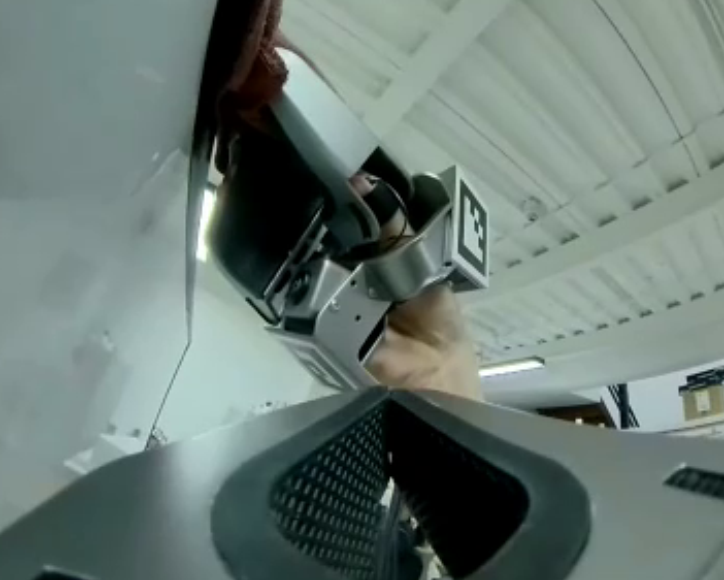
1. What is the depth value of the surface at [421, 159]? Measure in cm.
about 148.3 centimetres
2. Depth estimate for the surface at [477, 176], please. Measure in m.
about 1.475 metres
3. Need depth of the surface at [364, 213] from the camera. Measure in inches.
about 6.6 inches
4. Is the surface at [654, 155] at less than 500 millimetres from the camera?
no
